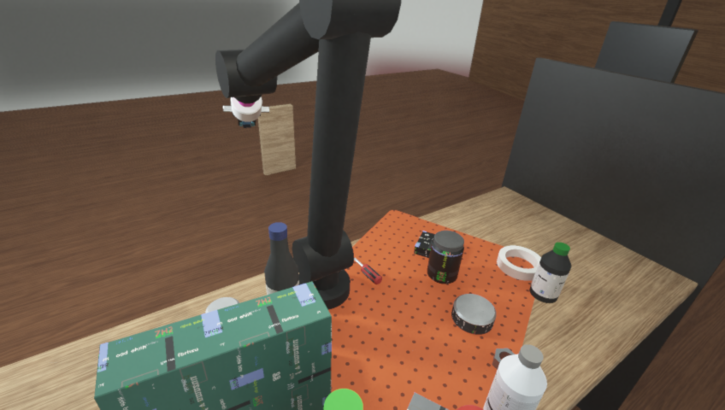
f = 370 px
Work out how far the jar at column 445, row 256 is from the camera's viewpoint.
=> About 31.9 in.
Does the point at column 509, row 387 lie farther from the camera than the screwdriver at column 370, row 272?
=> No.
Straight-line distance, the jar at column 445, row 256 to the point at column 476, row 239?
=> About 9.6 in.
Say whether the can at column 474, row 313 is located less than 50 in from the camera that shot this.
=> Yes.
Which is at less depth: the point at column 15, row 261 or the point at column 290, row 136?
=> The point at column 15, row 261.
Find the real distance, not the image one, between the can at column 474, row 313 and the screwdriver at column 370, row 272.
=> About 9.4 in.
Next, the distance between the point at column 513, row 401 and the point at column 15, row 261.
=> About 88.5 in.
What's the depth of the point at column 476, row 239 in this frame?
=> About 40.0 in.
